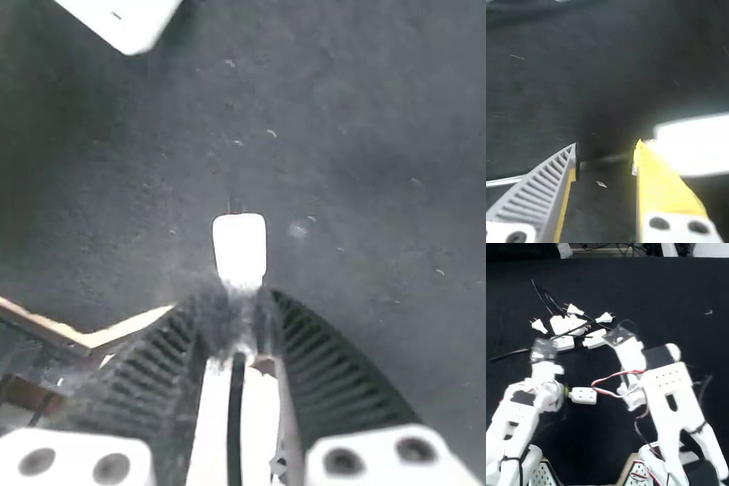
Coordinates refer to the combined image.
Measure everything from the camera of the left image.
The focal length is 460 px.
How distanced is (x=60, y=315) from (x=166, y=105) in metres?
0.125

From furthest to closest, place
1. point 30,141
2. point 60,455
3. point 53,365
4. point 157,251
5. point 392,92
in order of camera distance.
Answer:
point 53,365 > point 157,251 > point 30,141 > point 392,92 > point 60,455

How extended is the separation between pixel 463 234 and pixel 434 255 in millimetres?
15

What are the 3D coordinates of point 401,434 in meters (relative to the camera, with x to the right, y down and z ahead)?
(0.027, 0.032, 0.077)

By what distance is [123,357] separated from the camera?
0.101 metres

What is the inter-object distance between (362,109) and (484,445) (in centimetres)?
20.8

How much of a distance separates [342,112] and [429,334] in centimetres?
12.0

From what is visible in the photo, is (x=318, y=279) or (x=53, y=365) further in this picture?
(x=53, y=365)

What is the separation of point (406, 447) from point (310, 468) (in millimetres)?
18

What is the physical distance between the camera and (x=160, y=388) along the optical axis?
0.307 ft

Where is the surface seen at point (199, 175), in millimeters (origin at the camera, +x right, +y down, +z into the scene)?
(-18, -28, 195)

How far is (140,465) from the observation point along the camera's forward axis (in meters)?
0.074

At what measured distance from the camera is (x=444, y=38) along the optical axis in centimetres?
15.9

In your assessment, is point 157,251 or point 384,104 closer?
point 384,104

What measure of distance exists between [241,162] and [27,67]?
89 mm

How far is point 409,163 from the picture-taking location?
18.3cm

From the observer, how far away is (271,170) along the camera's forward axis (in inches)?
7.49

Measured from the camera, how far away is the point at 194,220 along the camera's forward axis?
0.206 meters

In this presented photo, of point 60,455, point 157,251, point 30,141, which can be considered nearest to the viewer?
point 60,455

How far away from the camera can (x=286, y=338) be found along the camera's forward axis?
10.9 centimetres

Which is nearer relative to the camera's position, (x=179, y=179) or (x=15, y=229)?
(x=179, y=179)

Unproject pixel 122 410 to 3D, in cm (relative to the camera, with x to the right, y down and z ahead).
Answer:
(-2.2, 3.1, 8.8)

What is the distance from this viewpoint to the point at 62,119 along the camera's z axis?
0.619ft
